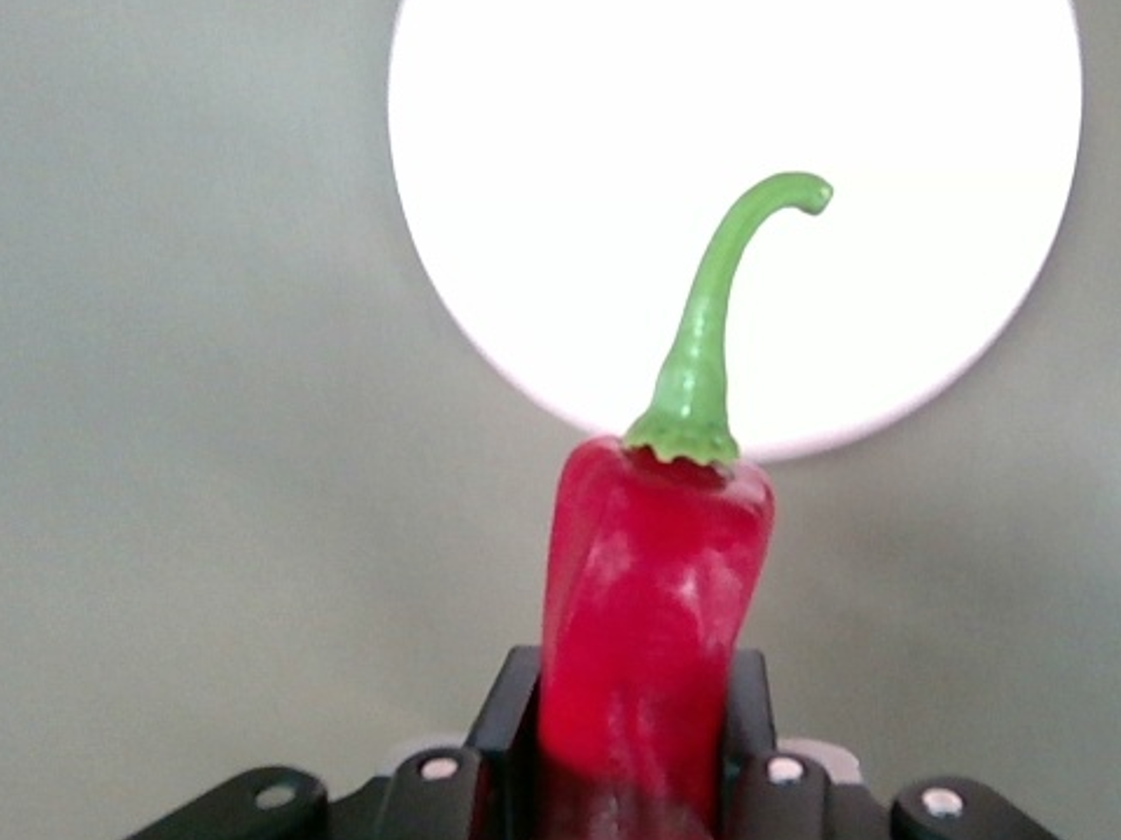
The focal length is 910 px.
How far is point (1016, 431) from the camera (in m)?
0.284
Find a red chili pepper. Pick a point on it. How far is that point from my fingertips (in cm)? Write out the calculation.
Where the fingertips would meet: at (633, 736), depth ≈ 16.4 cm
Red chili pepper: at (665, 513), depth ≈ 13.6 cm
Forward = object depth − fingertip depth = 13.6 − 16.4 = -2.8 cm
Right of the fingertips ≈ 0.7 cm
Down from the fingertips ≈ -4.4 cm
Total distance = √(forward² + right² + down²) = √((-2.8)² + 0.7² + (-4.4)²) = 5.3 cm
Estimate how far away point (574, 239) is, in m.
0.283
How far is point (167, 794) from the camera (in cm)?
30.8
